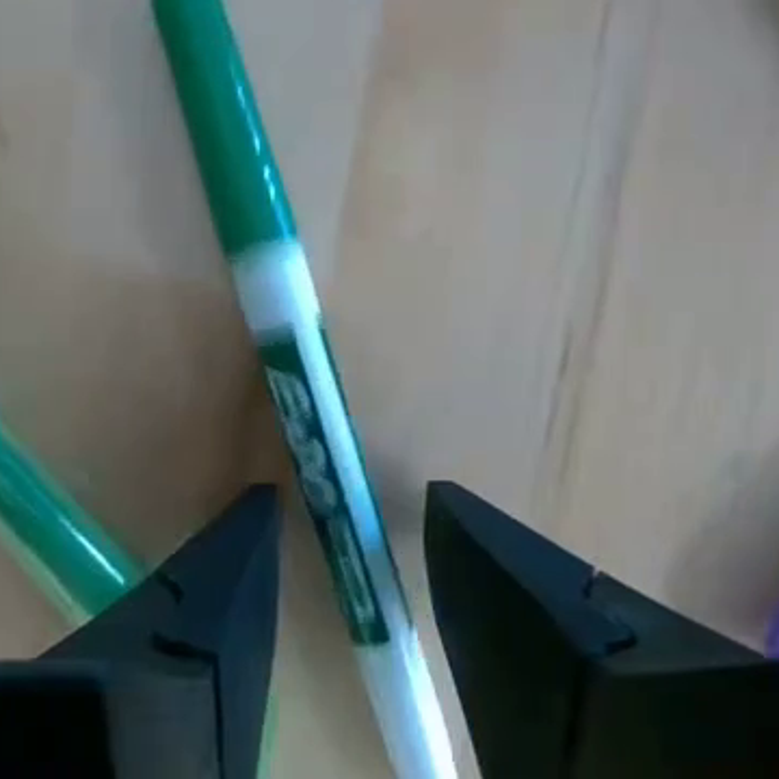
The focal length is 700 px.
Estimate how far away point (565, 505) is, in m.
0.114
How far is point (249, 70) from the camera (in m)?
0.111
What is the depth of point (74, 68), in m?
0.109
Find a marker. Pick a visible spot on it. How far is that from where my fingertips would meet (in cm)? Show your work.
Where the fingertips would meet: pixel (359, 509), depth ≈ 10.9 cm
Marker: pixel (252, 217), depth ≈ 10.7 cm
Ahead = object depth - fingertip depth = 10.7 - 10.9 = -0.2 cm
Right of the fingertips ≈ -1.7 cm
Down from the fingertips ≈ -4.5 cm
Total distance = √(ahead² + right² + down²) = √((-0.2)² + (-1.7)² + (-4.5)²) = 4.8 cm
